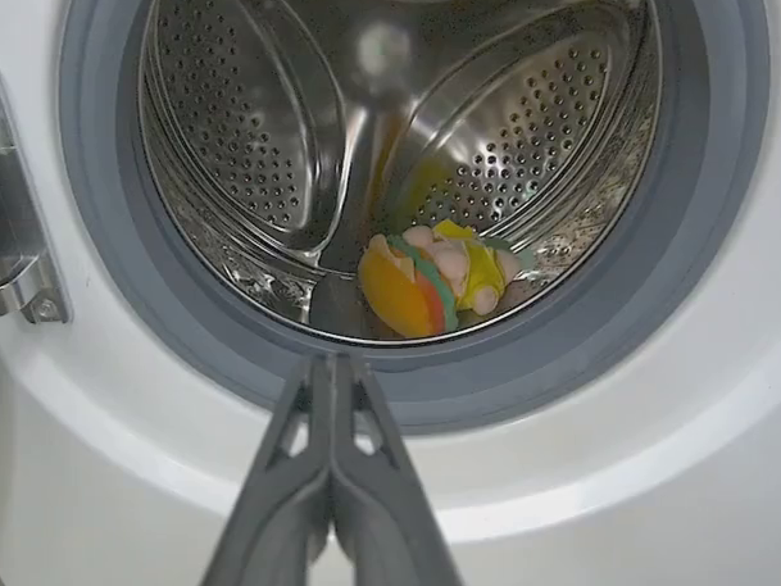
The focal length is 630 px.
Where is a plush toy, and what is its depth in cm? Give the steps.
Position in the image: (436, 273)
Endpoints: (365, 294), (518, 259)
Size in pixels = √((518 − 365)² + (294 − 259)²) = 157 px
True size ≈ 16.5 cm
Distance = focal length × true size ÷ size in pixels = 630 × 16.5 ÷ 157 = 66.2 cm
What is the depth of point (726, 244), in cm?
32.4
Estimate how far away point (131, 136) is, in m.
0.335
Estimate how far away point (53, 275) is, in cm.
34.7
